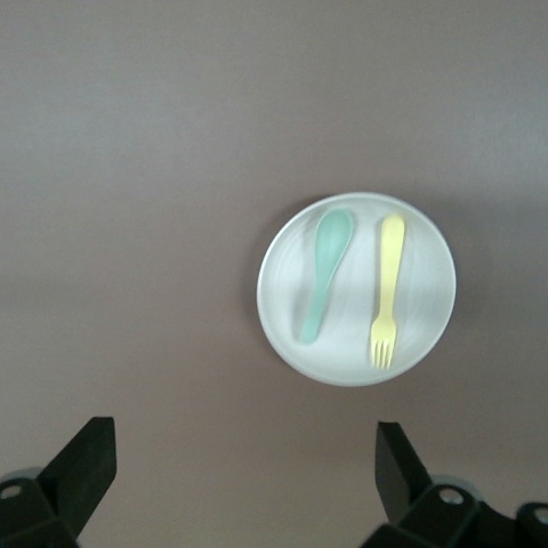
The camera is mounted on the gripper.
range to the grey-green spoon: 17.3 in
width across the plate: 7.9 in
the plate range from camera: 19.0 in
